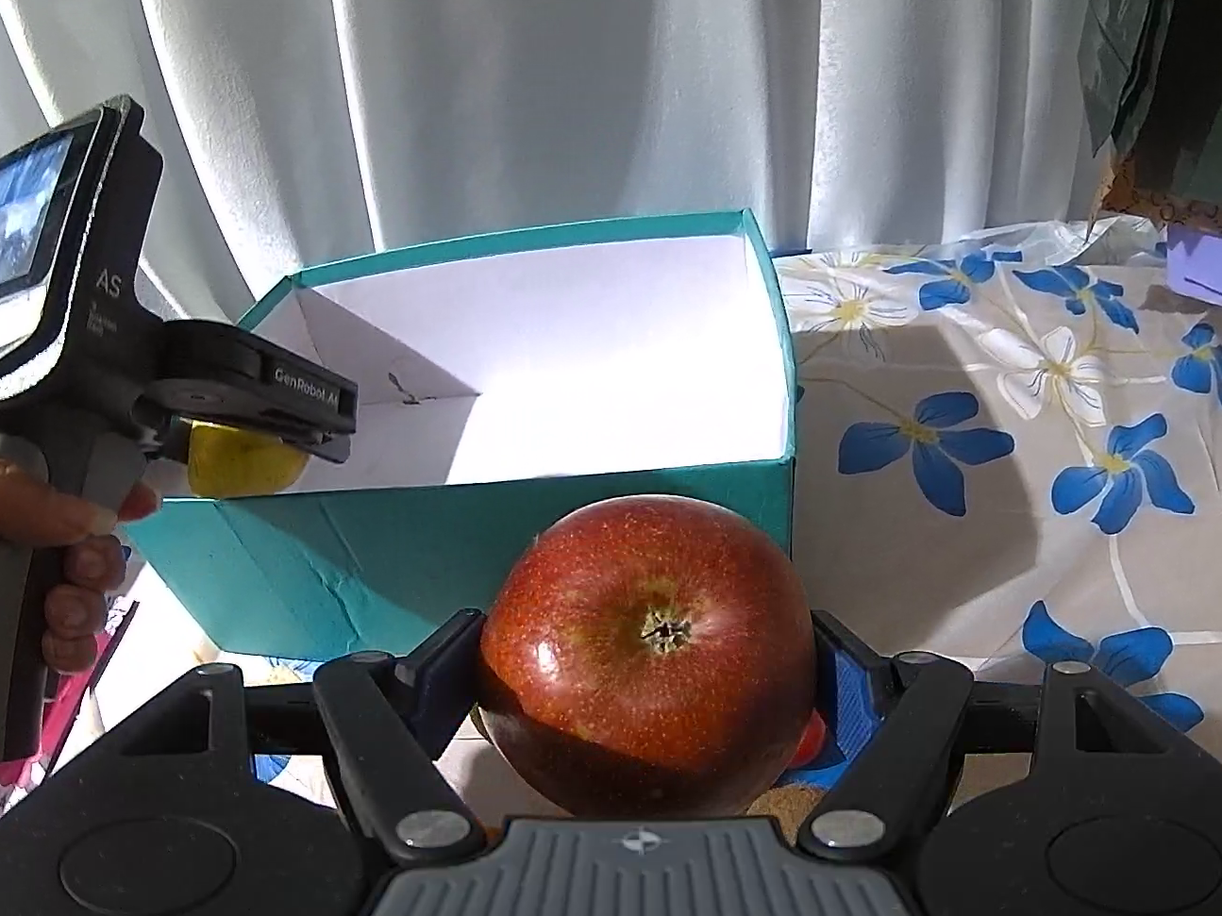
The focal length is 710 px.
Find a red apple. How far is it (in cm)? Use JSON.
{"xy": [649, 640], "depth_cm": 10.6}
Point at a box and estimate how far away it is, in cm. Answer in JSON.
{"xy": [534, 376], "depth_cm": 43.5}
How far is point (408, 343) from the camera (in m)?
0.424
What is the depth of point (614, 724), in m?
0.102
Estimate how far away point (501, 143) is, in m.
0.474
